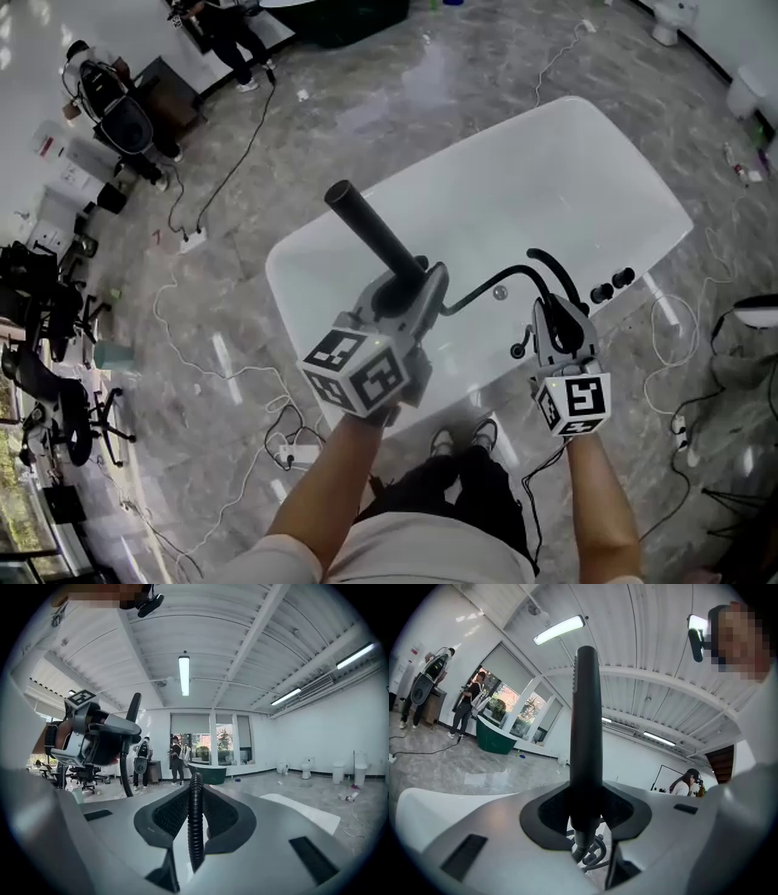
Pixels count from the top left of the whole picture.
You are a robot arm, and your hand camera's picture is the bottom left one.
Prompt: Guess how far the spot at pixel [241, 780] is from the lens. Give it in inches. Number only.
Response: 110.4

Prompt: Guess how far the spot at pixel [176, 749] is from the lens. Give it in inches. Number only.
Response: 111.6

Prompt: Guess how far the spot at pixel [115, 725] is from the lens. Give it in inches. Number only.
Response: 5.7

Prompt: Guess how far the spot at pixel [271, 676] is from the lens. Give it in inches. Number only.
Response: 66.6

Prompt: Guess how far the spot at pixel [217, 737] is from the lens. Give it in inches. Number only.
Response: 138.6

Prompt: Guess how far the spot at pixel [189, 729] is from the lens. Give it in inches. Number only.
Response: 137.6

